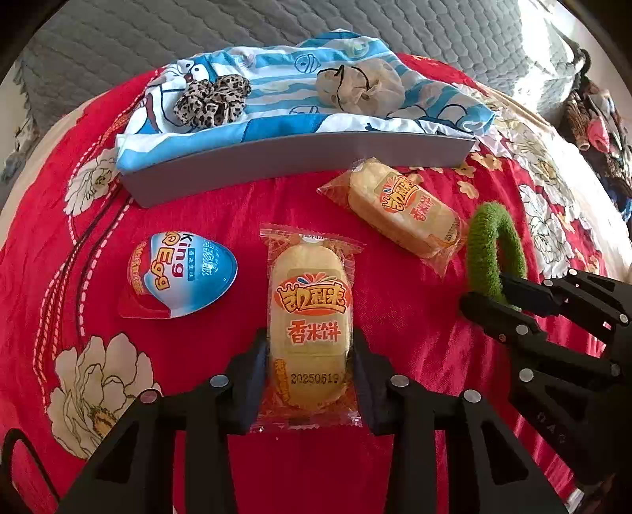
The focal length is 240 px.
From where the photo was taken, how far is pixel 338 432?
0.106m

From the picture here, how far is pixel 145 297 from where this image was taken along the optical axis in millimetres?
104

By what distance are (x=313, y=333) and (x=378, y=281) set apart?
0.056m

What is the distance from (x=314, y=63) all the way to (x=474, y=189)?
26.3cm

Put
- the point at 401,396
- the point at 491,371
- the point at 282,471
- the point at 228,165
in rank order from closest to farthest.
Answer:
the point at 401,396, the point at 282,471, the point at 491,371, the point at 228,165

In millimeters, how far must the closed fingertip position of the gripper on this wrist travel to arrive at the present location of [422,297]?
70

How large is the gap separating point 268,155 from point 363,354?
13.8 cm

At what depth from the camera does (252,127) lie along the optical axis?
0.440 feet

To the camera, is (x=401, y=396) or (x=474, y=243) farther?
(x=474, y=243)

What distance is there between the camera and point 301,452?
101 mm

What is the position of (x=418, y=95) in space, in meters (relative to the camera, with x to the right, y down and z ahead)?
(0.118, -0.195, 0.201)

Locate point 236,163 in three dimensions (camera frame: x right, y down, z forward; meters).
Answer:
(-0.053, -0.075, 0.152)

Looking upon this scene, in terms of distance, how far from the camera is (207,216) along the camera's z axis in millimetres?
159

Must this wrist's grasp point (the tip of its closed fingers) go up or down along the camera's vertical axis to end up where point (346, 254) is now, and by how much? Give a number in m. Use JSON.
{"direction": "up", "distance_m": 0.044}

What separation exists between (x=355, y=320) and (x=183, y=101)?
9.72 inches

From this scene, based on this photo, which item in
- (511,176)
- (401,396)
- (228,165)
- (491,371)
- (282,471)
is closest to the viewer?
(401,396)

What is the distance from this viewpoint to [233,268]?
0.420 ft

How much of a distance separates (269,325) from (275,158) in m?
0.115

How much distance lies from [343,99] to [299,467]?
0.279 metres

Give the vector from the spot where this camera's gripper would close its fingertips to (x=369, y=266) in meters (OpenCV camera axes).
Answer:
(0.034, -0.037, 0.014)

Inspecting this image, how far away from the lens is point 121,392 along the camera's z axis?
0.104m

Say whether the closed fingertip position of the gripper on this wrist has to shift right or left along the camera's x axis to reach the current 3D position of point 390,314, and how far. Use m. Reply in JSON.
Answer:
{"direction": "right", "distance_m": 0.044}

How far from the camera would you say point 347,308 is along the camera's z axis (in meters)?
0.112

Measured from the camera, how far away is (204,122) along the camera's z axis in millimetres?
173

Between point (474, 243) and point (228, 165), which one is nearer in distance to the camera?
point (474, 243)

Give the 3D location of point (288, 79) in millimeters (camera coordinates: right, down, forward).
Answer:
(-31, -248, 244)

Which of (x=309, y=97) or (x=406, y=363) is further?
(x=309, y=97)
